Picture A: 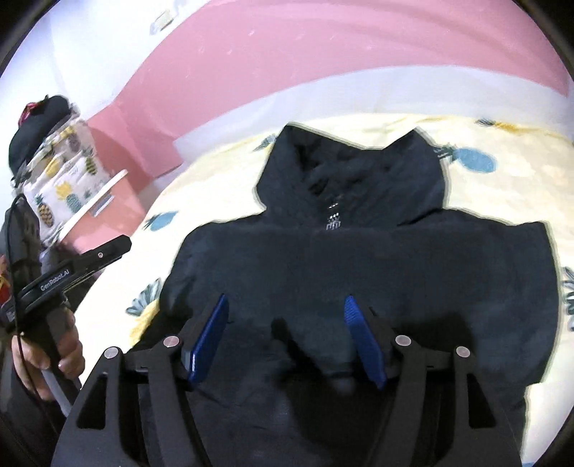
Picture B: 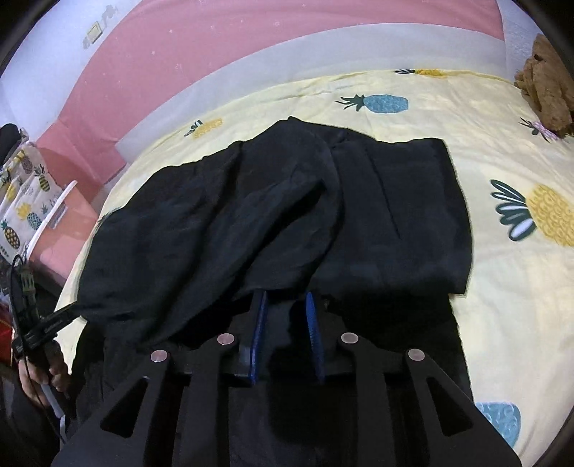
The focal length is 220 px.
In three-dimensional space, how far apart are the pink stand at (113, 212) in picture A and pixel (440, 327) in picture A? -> 0.957 metres
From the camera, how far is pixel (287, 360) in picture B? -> 0.130 metres
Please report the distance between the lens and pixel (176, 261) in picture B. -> 0.166 metres
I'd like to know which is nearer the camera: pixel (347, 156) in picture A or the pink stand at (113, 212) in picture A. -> pixel (347, 156) in picture A
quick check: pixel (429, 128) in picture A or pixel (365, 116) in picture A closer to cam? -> pixel (429, 128) in picture A
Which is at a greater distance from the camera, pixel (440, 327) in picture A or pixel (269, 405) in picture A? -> pixel (269, 405) in picture A
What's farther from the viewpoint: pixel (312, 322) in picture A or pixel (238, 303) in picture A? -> pixel (238, 303) in picture A
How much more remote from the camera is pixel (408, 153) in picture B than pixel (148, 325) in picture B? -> 0.025 metres
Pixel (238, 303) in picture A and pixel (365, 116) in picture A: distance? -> 0.618 metres
